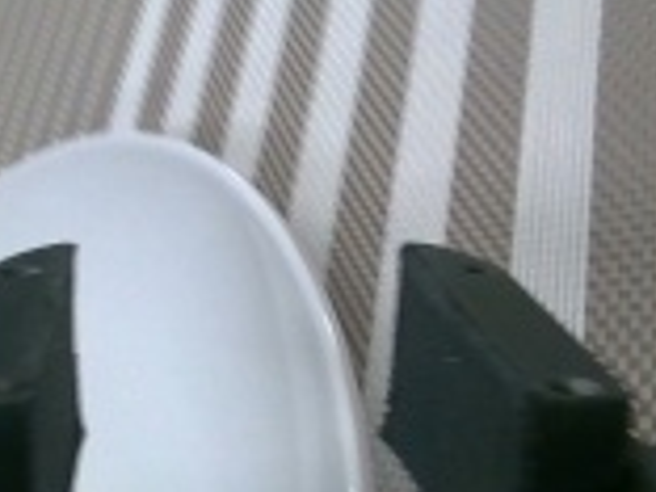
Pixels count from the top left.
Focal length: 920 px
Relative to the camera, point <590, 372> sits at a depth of 7.8 cm.
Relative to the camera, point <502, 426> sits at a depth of 7.7 cm.
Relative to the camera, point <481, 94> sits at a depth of 15.8 cm.
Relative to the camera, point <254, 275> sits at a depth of 16.6 cm.
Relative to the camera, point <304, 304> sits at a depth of 14.3 cm.
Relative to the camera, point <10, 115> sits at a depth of 27.1 cm.
